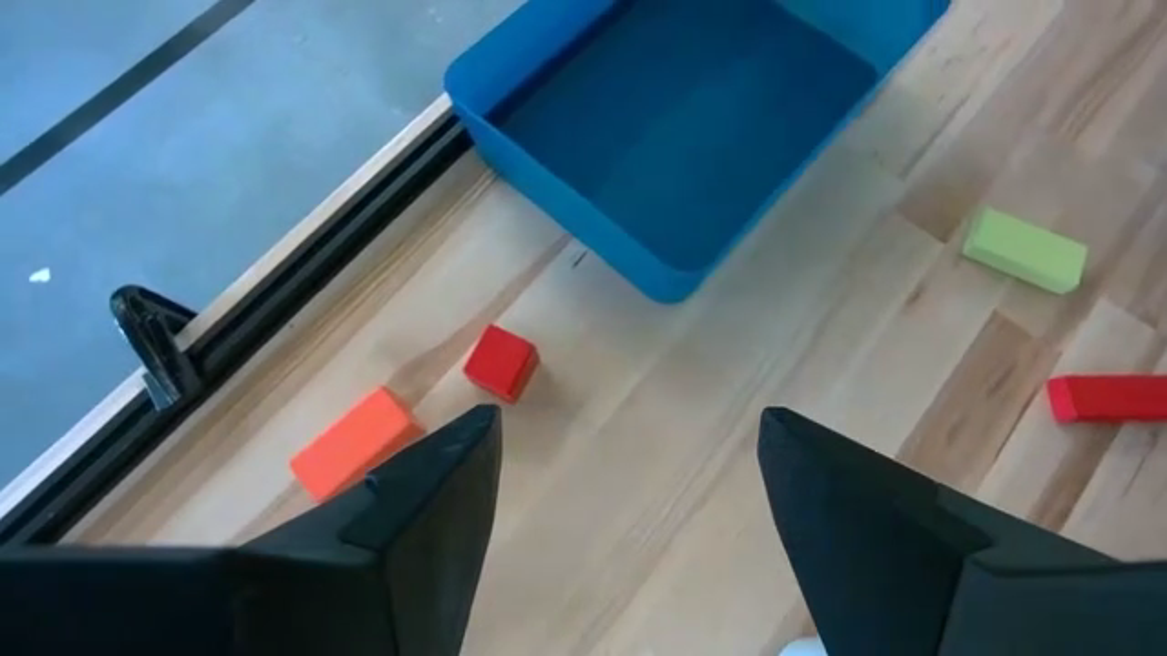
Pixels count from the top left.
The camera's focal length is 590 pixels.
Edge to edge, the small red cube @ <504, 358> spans 1.3 inches.
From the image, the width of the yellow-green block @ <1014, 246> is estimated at 1.3 inches.
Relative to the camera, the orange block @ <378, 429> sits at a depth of 11.8 inches.
